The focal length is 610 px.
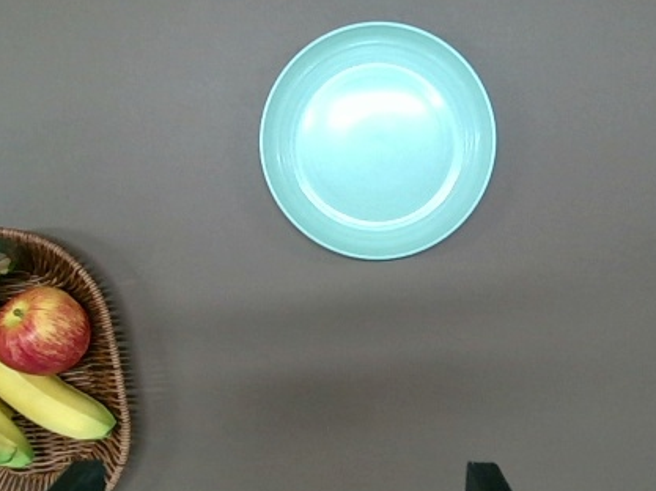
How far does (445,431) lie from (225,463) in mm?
209

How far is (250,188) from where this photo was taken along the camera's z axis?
0.545 meters

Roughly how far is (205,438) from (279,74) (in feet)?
1.121

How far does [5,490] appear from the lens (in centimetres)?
57.2

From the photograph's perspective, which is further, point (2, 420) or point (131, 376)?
point (131, 376)

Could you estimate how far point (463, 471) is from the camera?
0.566 meters

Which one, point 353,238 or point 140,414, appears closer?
point 353,238

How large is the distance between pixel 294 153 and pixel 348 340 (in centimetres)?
17.5

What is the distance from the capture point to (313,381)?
1.846 feet

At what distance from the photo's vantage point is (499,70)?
0.525 m

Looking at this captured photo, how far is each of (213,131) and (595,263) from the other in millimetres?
359

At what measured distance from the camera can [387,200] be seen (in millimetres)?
535

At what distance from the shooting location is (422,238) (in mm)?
524

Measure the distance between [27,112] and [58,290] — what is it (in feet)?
0.542

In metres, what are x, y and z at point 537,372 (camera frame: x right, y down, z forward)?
(0.190, 0.115, 0.552)

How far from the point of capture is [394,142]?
531mm

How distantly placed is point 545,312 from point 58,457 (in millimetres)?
471

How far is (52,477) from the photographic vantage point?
22.60 inches

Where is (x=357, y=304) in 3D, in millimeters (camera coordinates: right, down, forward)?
(27, 53, 553)

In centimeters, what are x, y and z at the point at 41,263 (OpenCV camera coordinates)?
(-25.6, 1.6, 54.3)

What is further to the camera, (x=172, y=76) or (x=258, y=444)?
(x=258, y=444)
